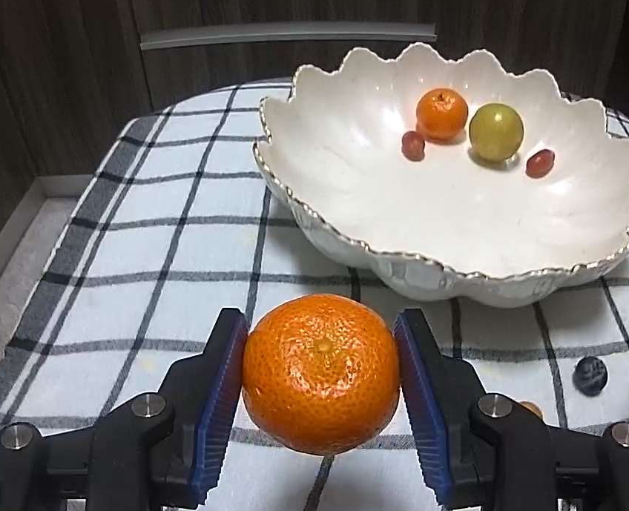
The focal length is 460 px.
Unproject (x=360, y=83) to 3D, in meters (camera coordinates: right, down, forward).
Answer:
(0.040, -0.151, 0.381)

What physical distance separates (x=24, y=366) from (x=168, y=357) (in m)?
0.10

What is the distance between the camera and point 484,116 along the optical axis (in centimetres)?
33.9

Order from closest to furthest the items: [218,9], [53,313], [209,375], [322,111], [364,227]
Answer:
[209,375]
[53,313]
[364,227]
[322,111]
[218,9]

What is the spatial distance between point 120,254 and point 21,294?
2.611ft

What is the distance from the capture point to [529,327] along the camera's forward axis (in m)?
0.26

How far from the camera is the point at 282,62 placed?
830mm

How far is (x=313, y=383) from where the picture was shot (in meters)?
0.10

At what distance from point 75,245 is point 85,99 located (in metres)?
0.75

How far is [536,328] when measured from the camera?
0.839ft

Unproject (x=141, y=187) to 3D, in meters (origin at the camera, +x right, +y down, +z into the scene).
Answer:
(-0.142, -0.053, 0.352)

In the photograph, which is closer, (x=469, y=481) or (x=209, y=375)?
(x=469, y=481)

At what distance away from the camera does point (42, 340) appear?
0.814 ft

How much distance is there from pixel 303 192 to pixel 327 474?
18.2 cm

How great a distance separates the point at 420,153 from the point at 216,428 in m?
0.32

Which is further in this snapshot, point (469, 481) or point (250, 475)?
point (250, 475)

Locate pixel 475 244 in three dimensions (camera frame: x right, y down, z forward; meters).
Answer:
(0.110, -0.006, 0.300)

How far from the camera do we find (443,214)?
1.057ft

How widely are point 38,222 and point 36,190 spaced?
3.44 inches

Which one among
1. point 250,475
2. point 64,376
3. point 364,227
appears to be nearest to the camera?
point 250,475

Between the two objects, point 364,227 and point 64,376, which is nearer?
point 64,376

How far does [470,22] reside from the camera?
2.483 feet

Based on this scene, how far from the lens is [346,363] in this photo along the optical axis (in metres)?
0.10
